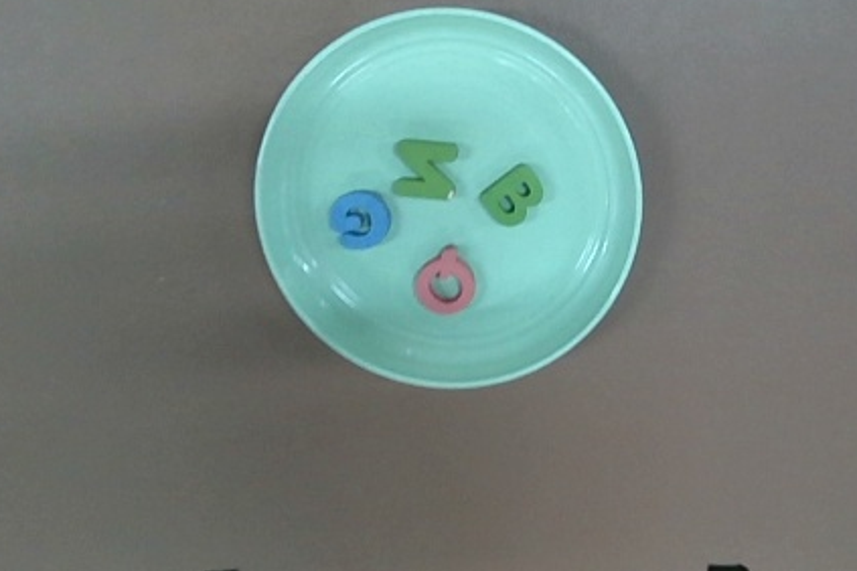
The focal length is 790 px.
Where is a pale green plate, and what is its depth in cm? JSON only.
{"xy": [471, 79], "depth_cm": 40.3}
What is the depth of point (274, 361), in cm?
45.6
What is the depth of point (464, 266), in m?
0.430
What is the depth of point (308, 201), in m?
0.418
